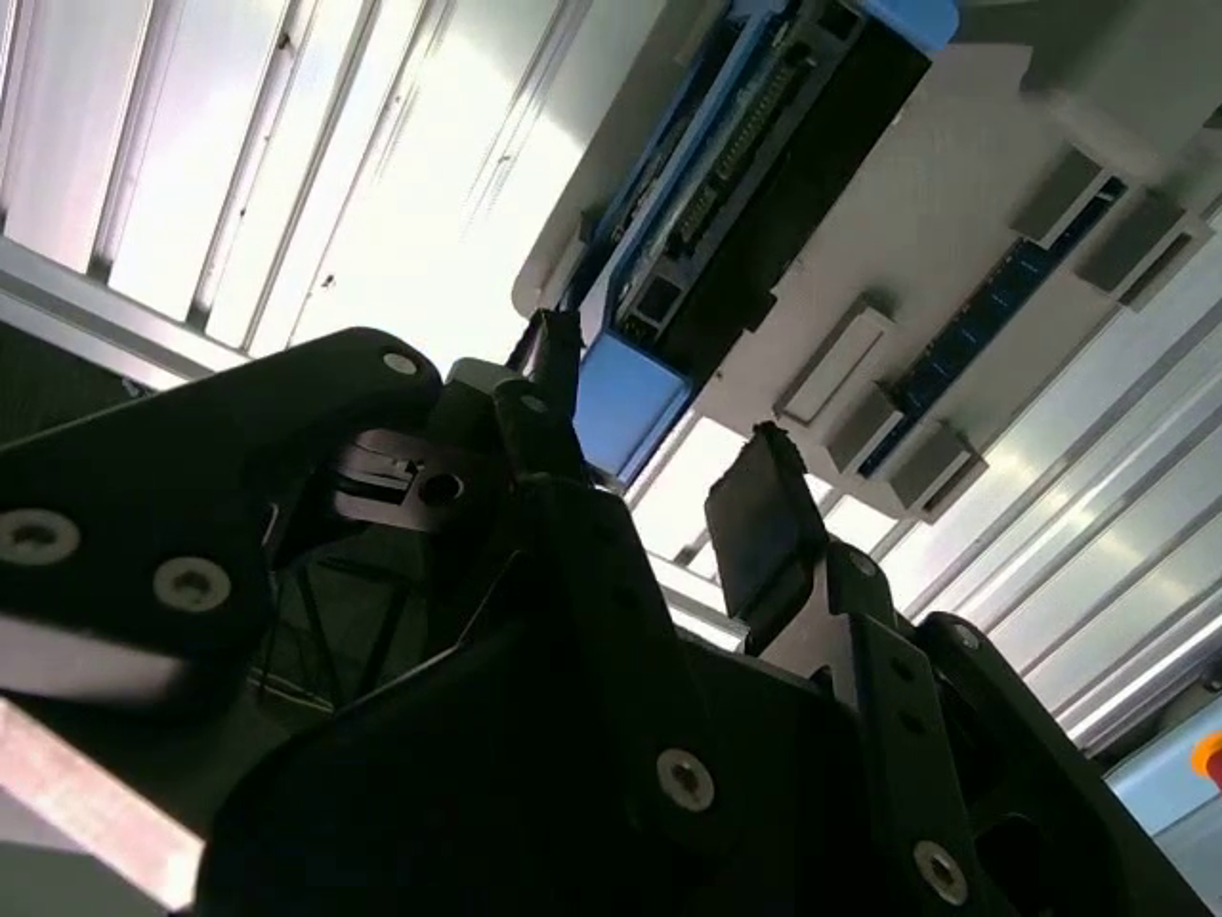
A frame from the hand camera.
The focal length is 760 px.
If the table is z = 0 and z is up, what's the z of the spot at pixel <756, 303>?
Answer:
It's 16 centimetres up.
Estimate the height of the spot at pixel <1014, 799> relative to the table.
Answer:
Its height is 24 centimetres.
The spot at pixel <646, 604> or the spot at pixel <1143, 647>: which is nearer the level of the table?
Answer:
The spot at pixel <1143, 647> is lower.
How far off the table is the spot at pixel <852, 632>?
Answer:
It's 22 centimetres up.
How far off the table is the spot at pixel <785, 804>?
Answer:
Its height is 25 centimetres.
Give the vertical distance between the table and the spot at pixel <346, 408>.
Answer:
Its height is 22 centimetres.
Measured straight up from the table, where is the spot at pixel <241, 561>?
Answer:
Its height is 24 centimetres.
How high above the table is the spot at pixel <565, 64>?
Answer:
Its height is 0 centimetres.
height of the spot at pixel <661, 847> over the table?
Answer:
It's 26 centimetres up.
